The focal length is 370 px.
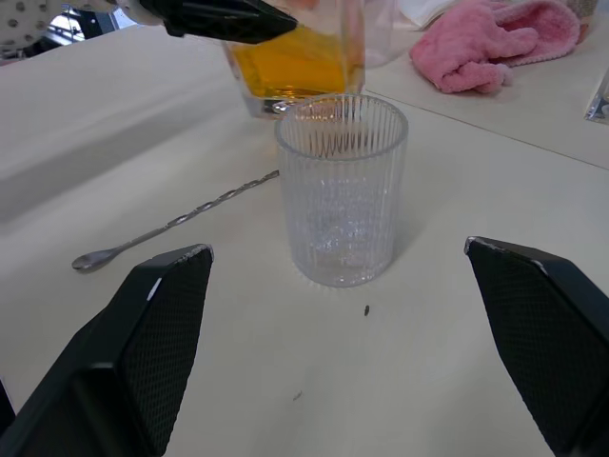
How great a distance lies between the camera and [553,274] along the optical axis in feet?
0.233

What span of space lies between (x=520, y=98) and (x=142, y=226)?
0.382 meters

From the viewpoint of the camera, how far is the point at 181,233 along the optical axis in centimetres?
27.0

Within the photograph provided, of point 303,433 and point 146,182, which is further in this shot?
point 146,182

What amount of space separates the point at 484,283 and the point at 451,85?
1.147ft

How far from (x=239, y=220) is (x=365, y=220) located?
0.114 m

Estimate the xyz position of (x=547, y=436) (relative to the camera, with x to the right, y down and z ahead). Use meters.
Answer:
(0.047, 0.041, 0.072)

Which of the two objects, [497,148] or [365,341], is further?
[497,148]

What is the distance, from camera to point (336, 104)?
0.217 meters

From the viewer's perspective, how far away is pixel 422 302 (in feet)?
0.717

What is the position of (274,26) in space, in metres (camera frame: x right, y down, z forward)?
(-0.022, -0.135, 0.254)

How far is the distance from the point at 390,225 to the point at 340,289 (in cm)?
5.0

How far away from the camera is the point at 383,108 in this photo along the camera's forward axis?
207 millimetres

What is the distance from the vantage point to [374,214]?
196 mm

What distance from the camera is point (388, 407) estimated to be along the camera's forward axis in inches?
6.94

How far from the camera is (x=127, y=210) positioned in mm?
293

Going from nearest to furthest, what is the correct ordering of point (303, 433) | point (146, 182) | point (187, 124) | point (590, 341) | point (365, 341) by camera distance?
point (590, 341) → point (303, 433) → point (365, 341) → point (146, 182) → point (187, 124)

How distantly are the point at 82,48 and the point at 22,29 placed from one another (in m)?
0.399

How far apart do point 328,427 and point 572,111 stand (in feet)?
1.211

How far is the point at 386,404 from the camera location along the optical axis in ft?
0.582

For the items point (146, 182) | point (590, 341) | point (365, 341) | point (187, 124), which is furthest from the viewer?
point (187, 124)

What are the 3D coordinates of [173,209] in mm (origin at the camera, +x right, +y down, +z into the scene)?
(-103, -11, 289)

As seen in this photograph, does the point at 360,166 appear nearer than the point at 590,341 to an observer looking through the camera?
No
